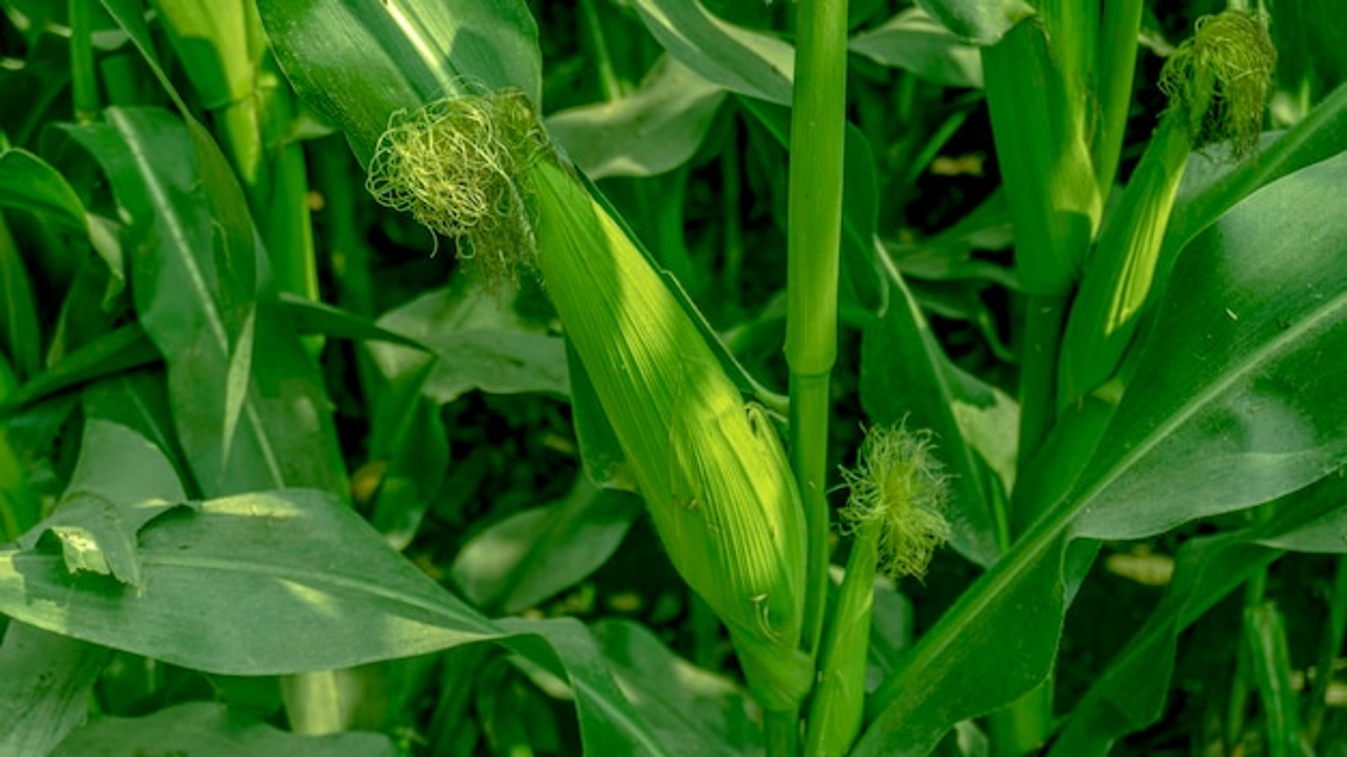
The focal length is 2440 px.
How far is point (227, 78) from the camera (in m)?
1.175
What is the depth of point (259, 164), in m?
1.214
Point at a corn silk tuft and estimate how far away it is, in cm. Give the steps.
Location: (900, 497)
Edge pixels: (887, 426), (911, 575)
Apparent span = √((911 − 887)² + (575 − 426)²) = 151 px
Actual span ≈ 6.2 cm
Distance from the camera = focal length × actual span / apparent span = 2440 × 6.2 / 151 = 100.2 cm
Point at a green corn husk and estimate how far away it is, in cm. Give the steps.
Location: (629, 368)
Edge pixels: (444, 102), (810, 682)
Apparent span = √((810 − 444)² + (682 − 102)²) = 686 px
Actual span ≈ 26.6 cm
Distance from the camera = focal length × actual span / apparent span = 2440 × 26.6 / 686 = 94.6 cm
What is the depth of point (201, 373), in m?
1.203
